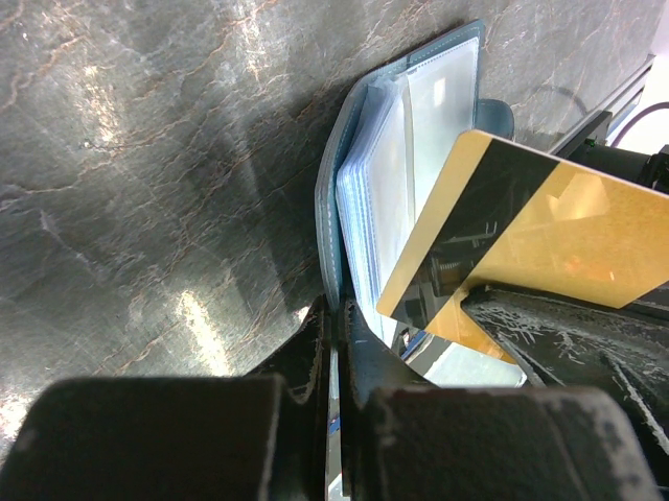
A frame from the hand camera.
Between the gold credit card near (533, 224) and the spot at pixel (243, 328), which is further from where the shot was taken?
The spot at pixel (243, 328).

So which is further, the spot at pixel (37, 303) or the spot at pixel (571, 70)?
The spot at pixel (571, 70).

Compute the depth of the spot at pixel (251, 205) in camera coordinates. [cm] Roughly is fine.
14cm.

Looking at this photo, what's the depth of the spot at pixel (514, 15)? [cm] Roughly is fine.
23cm.

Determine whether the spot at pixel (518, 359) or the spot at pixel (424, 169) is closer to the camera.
The spot at pixel (518, 359).

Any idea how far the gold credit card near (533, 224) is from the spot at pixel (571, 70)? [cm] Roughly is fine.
32cm.

